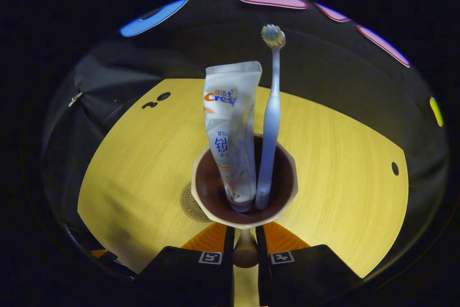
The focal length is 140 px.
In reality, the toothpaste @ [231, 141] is 3 centimeters wide.
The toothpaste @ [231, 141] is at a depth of 8 centimeters.
